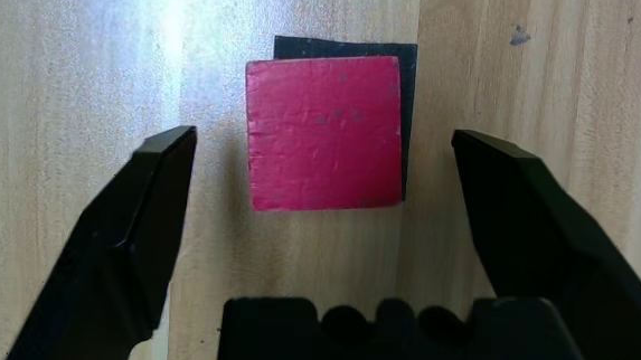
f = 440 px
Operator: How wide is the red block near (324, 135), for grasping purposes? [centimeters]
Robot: approx. 4.0 centimeters
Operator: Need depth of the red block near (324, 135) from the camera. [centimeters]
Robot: approx. 11.9 centimeters
